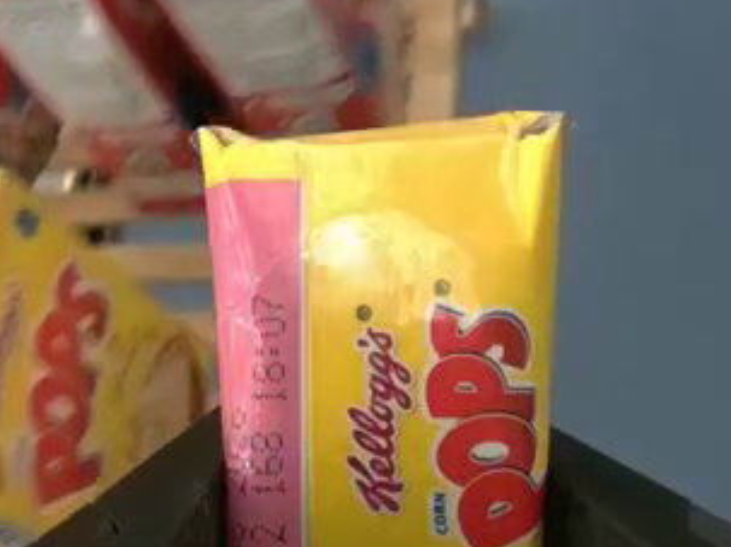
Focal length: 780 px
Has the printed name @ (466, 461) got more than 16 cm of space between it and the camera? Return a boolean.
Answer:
False
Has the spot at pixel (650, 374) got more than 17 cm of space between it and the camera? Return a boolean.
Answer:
True
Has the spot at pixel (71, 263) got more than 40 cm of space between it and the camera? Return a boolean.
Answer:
False
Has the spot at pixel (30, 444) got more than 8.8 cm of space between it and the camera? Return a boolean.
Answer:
True
